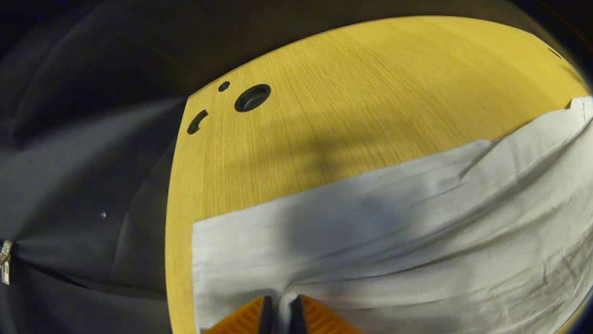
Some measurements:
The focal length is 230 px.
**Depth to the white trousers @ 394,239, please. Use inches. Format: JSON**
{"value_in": 4.6}

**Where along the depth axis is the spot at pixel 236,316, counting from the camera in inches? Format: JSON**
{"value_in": 3.7}

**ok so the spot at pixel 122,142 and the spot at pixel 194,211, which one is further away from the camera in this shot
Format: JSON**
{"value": "spot at pixel 122,142"}

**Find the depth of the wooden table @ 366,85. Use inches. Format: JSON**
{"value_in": 8.2}

